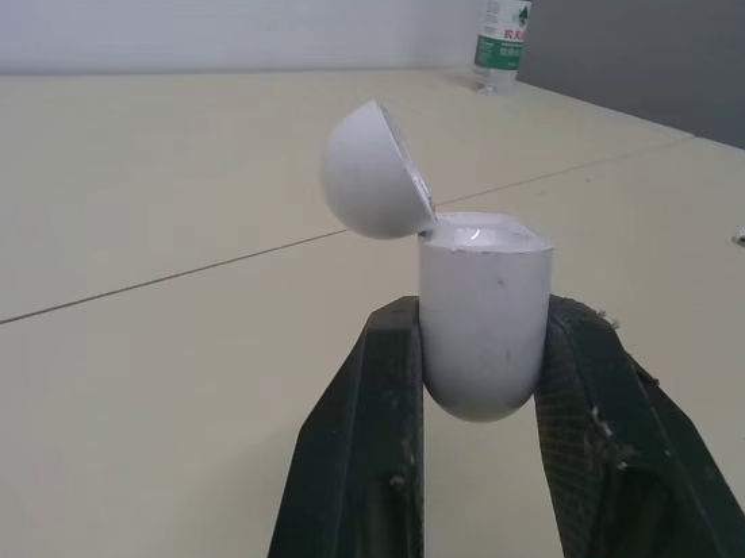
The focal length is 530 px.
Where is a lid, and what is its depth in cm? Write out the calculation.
Position in the image: (376, 193)
Endpoints: (338, 123), (400, 237)
Apparent size = sqrt((400 - 338)**2 + (237 - 123)**2) = 130 px
True size ~ 1.9 cm
Distance = focal length * true size / apparent size = 530 * 1.9 / 130 = 7.7 cm
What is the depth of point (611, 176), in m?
0.481
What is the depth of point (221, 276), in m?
0.258
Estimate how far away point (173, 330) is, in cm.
22.0
